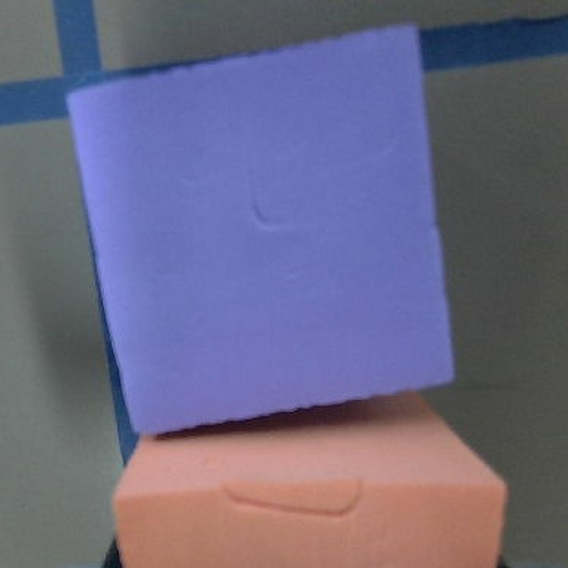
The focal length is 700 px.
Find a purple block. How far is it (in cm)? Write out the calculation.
Pixel: (266, 223)
Endpoints: (240, 57), (301, 408)
Apparent size = sqrt((301 - 240)^2 + (408 - 57)^2) = 356 px
True size: about 5.9 cm
Distance = focal length * true size / apparent size = 700 * 5.9 / 356 = 11.6 cm
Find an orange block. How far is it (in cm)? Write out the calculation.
Pixel: (311, 565)
Endpoints: (122, 554), (498, 554)
Apparent size = 498 - 122 = 376 px
True size: about 5.6 cm
Distance = focal length * true size / apparent size = 700 * 5.6 / 376 = 10.4 cm
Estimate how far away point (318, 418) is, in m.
0.14
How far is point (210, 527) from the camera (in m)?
0.10
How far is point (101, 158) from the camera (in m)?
0.12
